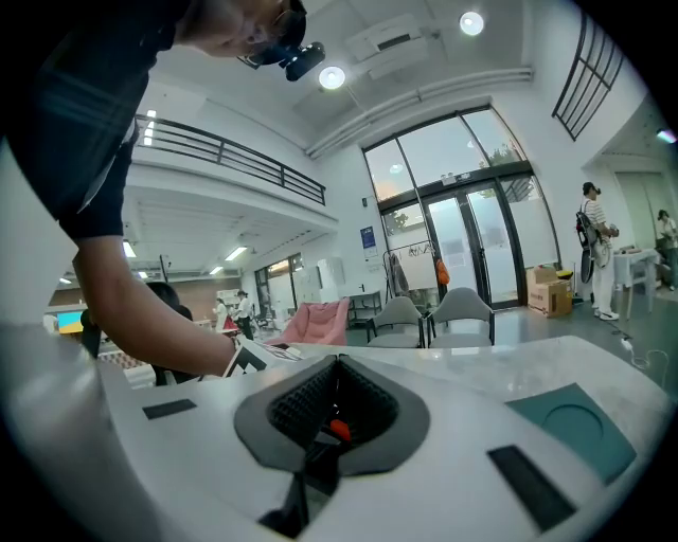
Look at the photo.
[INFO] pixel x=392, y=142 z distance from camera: 123 inches.
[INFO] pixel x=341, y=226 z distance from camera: 144 inches.
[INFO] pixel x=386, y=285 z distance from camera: 125 inches.
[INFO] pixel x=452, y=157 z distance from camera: 98 inches.
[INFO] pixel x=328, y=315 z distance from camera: 61 inches.
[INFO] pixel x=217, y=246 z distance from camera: 138 inches.
